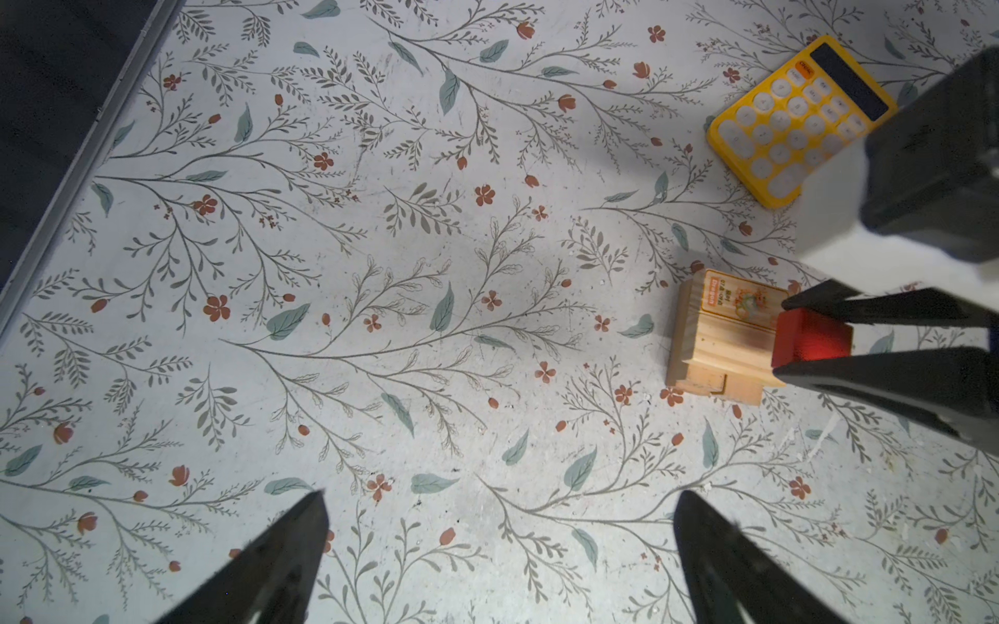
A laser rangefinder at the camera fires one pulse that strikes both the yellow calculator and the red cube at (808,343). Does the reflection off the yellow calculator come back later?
yes
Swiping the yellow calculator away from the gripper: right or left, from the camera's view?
right
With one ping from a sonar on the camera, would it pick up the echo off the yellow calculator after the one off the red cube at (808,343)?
yes
